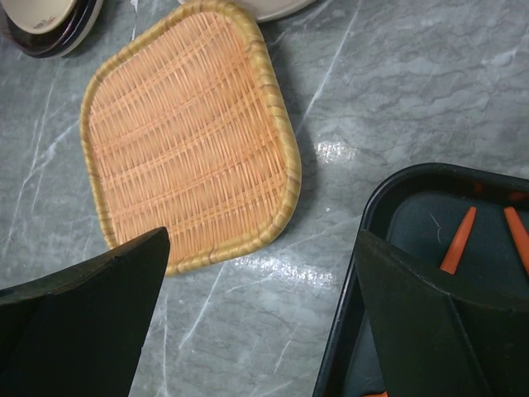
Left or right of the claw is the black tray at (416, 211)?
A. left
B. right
B
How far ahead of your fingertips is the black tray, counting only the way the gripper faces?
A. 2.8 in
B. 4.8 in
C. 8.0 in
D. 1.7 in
D
